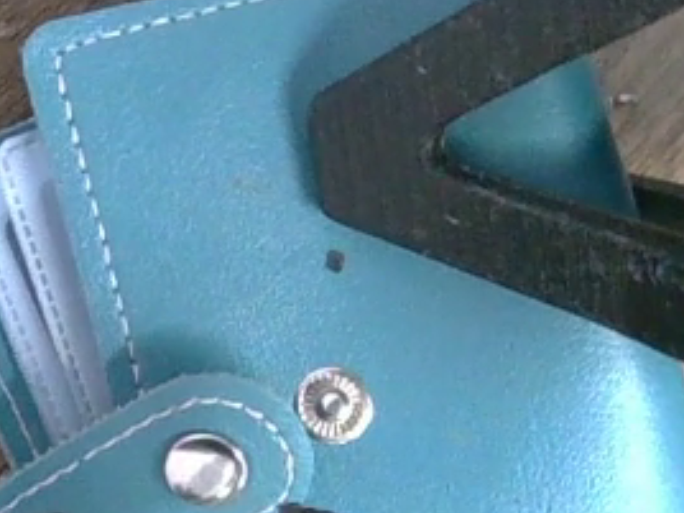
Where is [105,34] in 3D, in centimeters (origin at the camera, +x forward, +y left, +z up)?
(11.3, 2.7, 2.6)

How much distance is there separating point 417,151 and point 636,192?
35 millimetres

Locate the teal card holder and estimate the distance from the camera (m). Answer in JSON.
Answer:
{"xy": [468, 430], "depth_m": 0.118}

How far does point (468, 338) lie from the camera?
0.387 ft

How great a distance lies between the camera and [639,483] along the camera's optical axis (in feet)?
0.397

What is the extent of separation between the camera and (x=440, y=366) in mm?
118

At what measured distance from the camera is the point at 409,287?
0.386 feet

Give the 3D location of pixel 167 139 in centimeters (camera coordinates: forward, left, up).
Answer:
(11.5, 2.0, 1.4)

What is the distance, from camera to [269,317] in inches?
4.55

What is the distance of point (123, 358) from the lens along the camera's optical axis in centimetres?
11.2

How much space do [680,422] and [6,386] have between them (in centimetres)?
8.0

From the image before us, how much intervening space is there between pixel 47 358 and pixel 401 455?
0.145ft

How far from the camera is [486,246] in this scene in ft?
0.359

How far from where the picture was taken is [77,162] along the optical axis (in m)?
0.112
